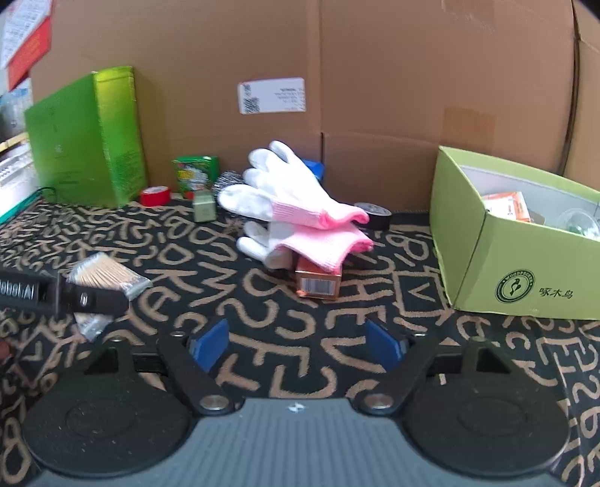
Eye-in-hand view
[request] How much further away from here is the copper carton at 319,282 than the surface at 518,225? Reply in plain English.
[reply] 6.2 cm behind.
